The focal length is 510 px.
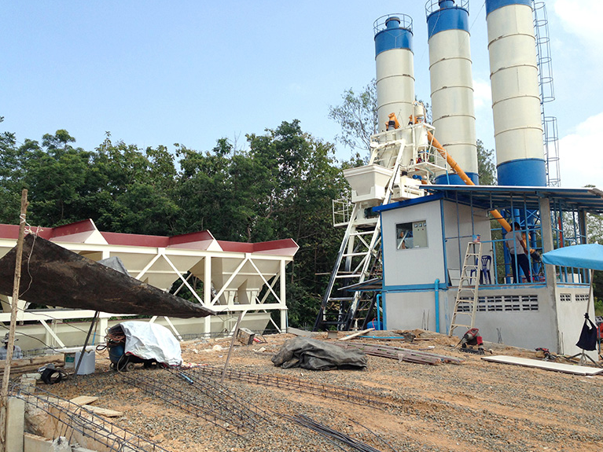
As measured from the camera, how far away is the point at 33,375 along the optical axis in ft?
29.5

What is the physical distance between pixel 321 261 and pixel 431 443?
26573 millimetres

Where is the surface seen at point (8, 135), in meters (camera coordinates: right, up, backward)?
(-18.84, 5.81, -33.01)

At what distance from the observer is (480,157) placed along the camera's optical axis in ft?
144

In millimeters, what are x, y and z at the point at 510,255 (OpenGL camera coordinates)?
(7291, -1042, -17908)

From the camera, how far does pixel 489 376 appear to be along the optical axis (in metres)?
10.0

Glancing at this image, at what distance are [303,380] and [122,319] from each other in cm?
1383

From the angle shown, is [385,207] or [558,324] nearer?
[558,324]

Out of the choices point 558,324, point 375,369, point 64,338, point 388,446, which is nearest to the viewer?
point 388,446

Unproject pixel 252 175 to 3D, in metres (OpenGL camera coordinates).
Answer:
(-2.56, 2.64, -27.01)

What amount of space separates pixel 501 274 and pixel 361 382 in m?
31.8

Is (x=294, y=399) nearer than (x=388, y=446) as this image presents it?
No

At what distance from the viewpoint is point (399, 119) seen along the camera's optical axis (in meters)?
28.2

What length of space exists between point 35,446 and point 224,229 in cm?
2152

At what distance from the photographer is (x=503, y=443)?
5.91m

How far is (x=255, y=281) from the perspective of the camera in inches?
841

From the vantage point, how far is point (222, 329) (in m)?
20.4

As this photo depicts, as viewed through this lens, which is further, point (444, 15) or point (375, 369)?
point (444, 15)

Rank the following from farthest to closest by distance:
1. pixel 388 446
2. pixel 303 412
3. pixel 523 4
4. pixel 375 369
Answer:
pixel 523 4 → pixel 375 369 → pixel 303 412 → pixel 388 446

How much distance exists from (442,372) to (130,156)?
26.1 meters

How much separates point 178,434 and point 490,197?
43.2ft

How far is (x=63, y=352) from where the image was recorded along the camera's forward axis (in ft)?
39.1

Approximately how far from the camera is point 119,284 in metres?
7.78
